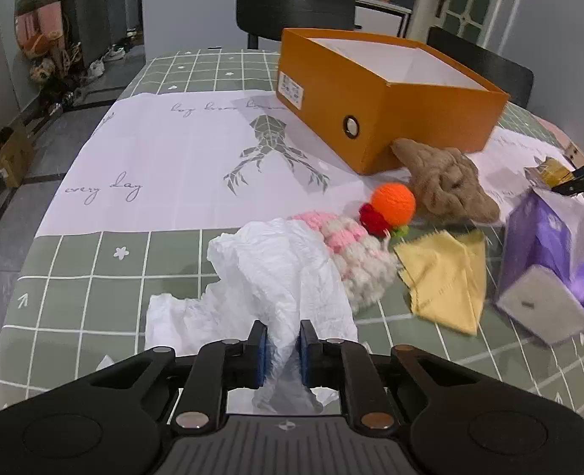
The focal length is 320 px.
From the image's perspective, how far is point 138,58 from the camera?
2512mm

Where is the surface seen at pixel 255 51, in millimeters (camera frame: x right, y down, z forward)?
(-78, -409, 607)

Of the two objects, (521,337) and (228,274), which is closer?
(228,274)

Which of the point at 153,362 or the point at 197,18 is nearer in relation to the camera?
the point at 153,362

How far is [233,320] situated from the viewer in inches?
5.89

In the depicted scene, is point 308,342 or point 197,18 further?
point 197,18

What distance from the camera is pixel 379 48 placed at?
461mm

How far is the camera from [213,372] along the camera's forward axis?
0.078 m

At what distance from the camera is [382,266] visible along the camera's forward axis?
0.220 meters

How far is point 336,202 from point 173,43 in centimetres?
194.2

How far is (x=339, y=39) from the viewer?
1.371 ft

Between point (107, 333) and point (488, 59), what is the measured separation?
111.7 centimetres

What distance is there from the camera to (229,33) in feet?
5.394

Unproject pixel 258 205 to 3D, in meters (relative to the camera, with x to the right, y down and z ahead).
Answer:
(-0.031, -0.030, 0.297)

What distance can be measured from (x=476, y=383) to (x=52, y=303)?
278 millimetres

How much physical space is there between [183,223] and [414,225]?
0.740ft

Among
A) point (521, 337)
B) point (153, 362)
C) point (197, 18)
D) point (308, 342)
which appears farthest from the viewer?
point (197, 18)

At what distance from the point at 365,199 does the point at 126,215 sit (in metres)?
0.238

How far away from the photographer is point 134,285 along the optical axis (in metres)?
0.224

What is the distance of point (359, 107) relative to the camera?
1.009ft

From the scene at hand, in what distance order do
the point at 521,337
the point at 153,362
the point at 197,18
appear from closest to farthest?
the point at 153,362 < the point at 521,337 < the point at 197,18

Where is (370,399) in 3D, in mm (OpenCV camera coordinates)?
(19, 37, 65)

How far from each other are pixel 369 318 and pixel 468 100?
0.307 metres
